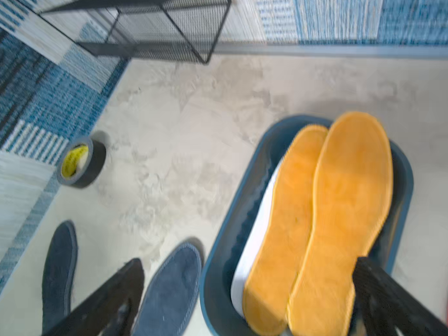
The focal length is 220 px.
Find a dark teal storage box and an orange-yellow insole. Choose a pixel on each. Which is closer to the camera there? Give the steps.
Dark teal storage box: at (227, 326), depth ≈ 23.5 cm
Orange-yellow insole: at (270, 280), depth ≈ 25.9 cm
Compare the depths: 23.5 < 25.9
Answer: dark teal storage box
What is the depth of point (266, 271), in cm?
26.5
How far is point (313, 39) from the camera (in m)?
0.40
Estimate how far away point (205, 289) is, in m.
0.24
